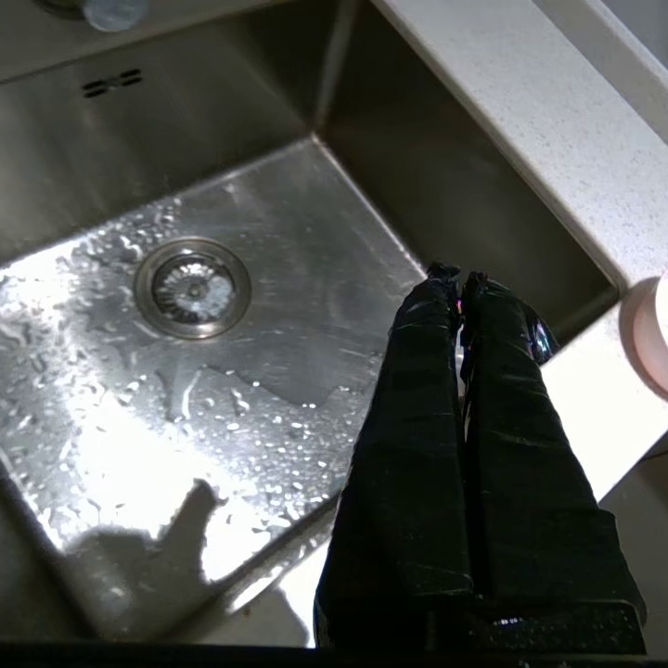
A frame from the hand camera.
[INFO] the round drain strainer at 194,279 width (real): 0.112 metres
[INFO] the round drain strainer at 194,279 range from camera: 0.624 metres
